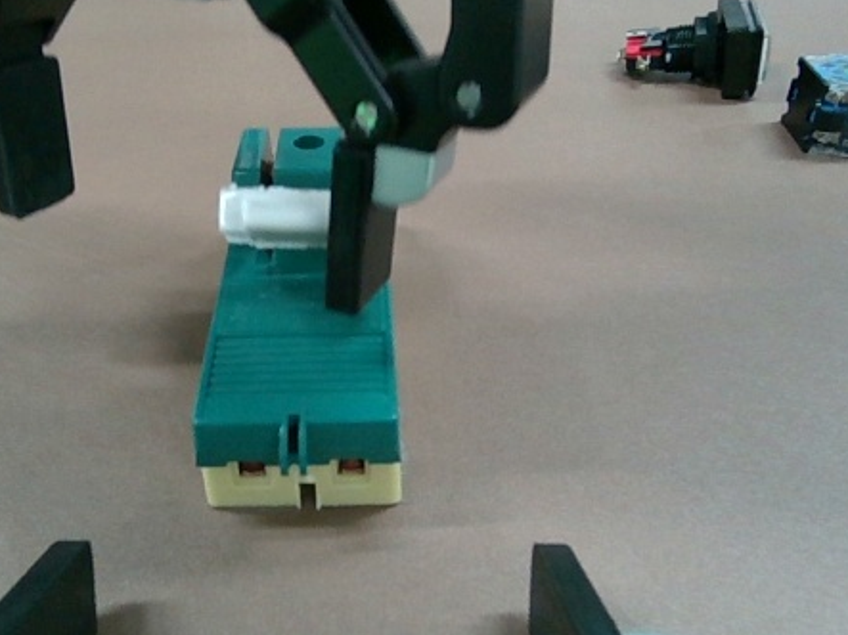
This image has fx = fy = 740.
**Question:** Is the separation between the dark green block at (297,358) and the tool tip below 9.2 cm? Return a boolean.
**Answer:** true

